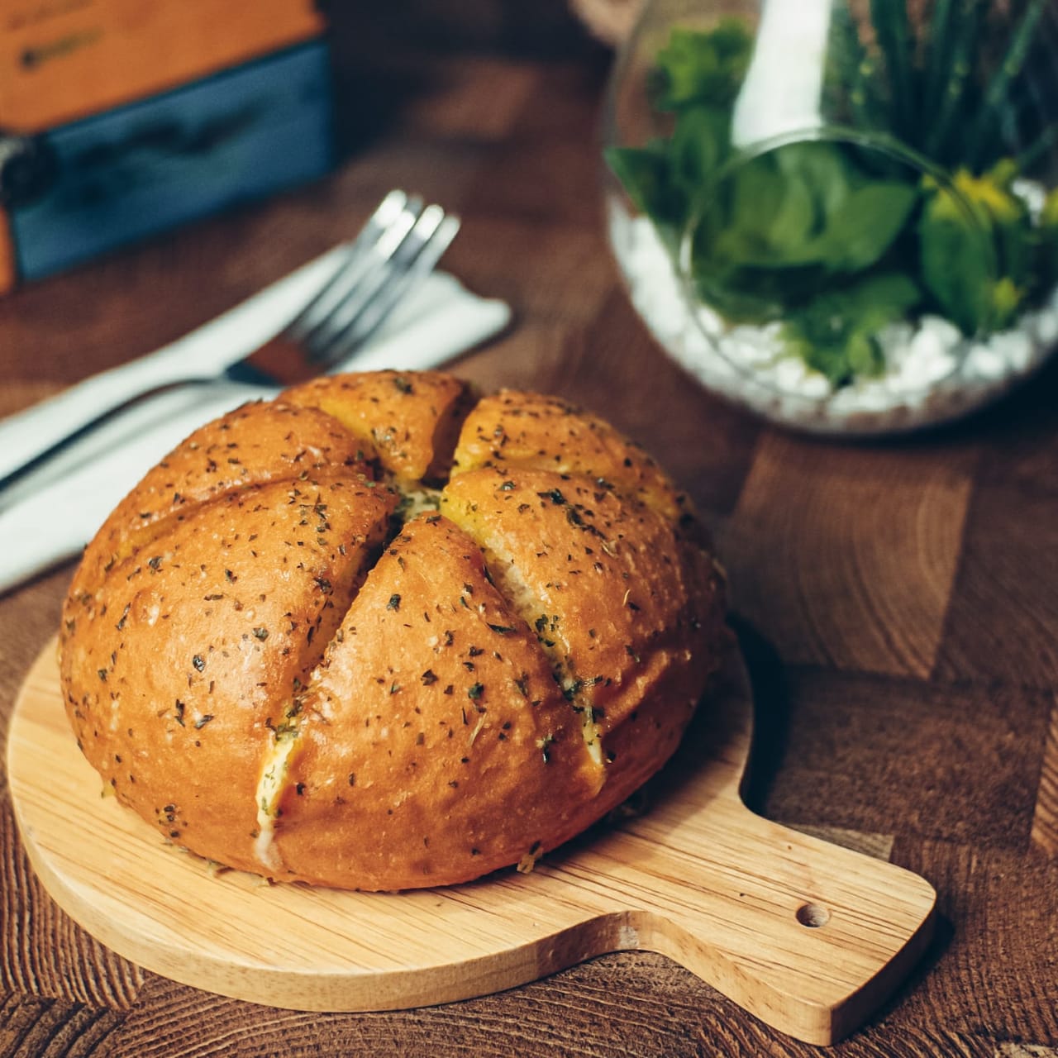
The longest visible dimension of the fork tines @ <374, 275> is 5.8 centimetres.
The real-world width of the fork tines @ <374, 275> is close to 2.0 centimetres.
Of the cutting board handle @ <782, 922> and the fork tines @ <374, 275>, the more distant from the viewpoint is the fork tines.
